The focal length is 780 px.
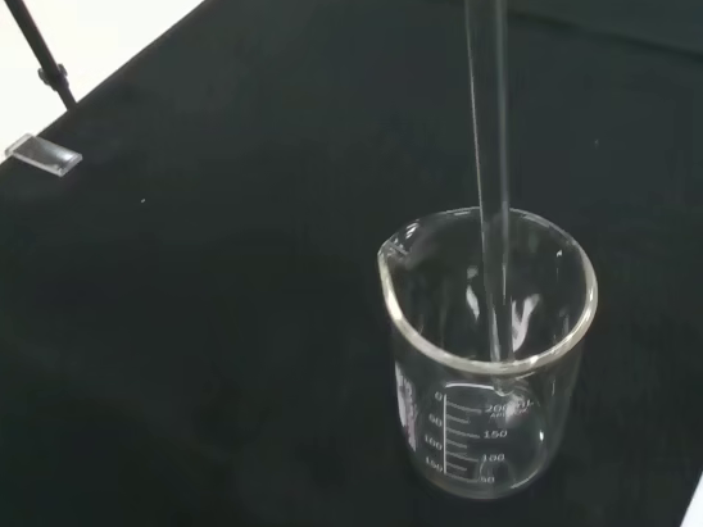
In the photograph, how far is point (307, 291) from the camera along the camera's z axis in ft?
1.27

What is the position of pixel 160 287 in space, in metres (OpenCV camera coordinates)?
(-0.096, 0.012, 0.397)

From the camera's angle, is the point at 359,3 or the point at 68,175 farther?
the point at 359,3

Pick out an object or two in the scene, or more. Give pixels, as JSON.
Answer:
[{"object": "rod", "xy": [491, 201]}, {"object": "beaker", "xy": [481, 357]}]

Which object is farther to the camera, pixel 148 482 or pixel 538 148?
pixel 538 148

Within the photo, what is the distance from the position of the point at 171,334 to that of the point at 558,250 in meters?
0.20

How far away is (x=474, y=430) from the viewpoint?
265 millimetres

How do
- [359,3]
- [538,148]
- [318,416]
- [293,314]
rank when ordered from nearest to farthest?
[318,416] → [293,314] → [538,148] → [359,3]

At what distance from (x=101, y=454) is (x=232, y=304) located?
91mm

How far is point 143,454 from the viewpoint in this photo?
337mm

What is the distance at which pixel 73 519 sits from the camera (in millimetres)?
320

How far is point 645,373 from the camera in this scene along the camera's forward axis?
1.108 feet

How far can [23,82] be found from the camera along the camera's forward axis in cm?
184.4

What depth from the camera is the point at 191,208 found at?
434 mm

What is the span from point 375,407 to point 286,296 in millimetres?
77

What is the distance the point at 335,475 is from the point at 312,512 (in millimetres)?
17

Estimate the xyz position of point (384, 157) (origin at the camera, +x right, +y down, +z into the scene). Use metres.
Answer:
(0.019, -0.061, 0.446)

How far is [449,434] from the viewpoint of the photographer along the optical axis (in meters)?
0.27
